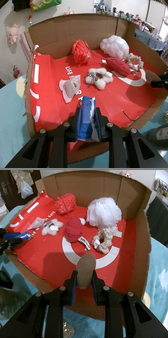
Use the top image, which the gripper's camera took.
How far is the folded blue cloth at [86, 116] from the fluffy white scrunchie at [98, 78]?

3.6 in

What is the direct line distance between the point at [75, 113] and the point at [69, 84]?

2.8 in

Tell me which of the point at [116, 112] and the fluffy white scrunchie at [98, 78] sits nearer to the lens.

The point at [116, 112]

Find the depth of the folded blue cloth at [86, 116].

4.2 in

is the point at [27, 57] closer than 60 in to the camera
True or false?

True

If you measured straight from the point at [57, 91] to the point at [127, 120] with a ruler, what would you get?

5.8 in

The point at [57, 91] or the point at [127, 120]: which one is nearer the camera?

The point at [127, 120]

